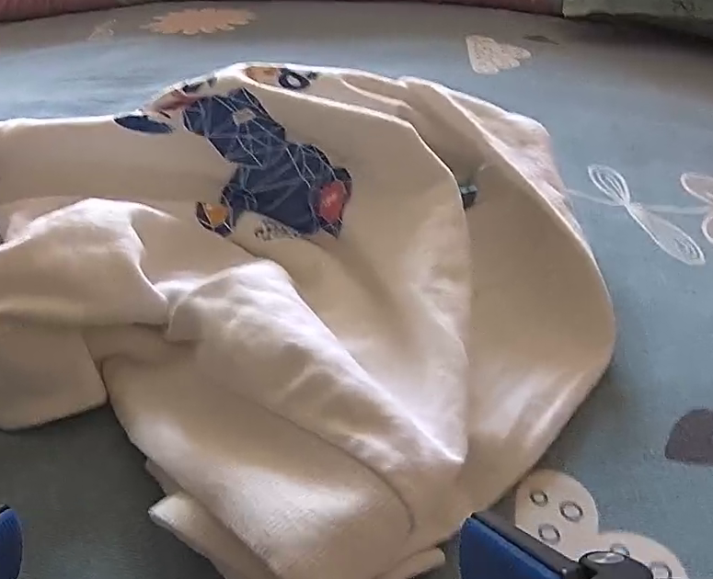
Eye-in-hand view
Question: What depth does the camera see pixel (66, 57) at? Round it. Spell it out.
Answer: seventy-four centimetres

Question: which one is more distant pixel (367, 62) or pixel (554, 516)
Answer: pixel (367, 62)

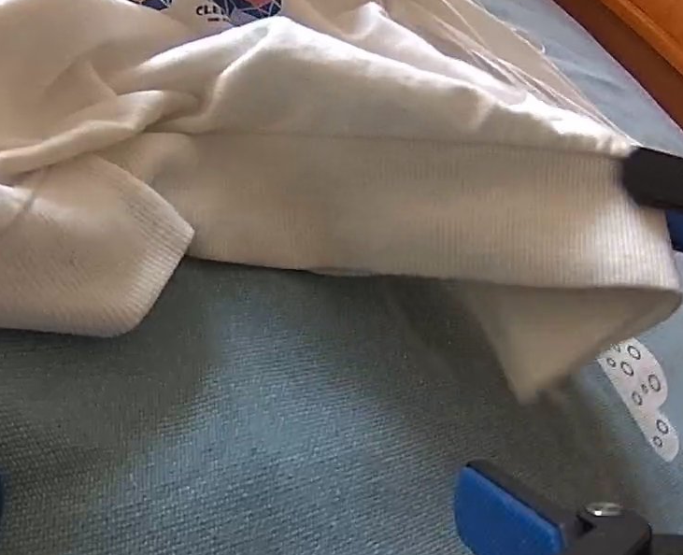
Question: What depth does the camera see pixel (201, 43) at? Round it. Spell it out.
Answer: twenty centimetres

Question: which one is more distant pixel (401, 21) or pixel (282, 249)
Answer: pixel (401, 21)

